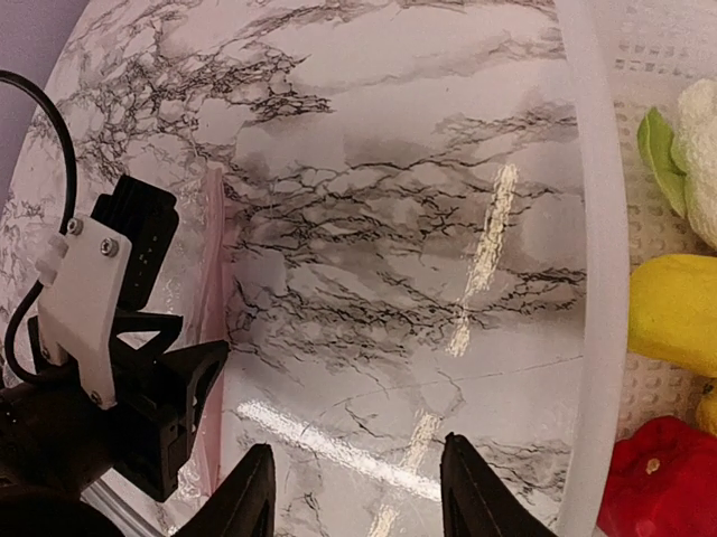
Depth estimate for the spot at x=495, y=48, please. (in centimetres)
21.5 centimetres
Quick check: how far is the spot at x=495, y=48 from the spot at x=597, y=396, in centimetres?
22.1 centimetres
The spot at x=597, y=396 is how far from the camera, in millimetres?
90 millimetres
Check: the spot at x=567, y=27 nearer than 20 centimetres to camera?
Yes
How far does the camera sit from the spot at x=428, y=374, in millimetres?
209 millimetres
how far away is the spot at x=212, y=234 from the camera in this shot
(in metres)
0.270 metres
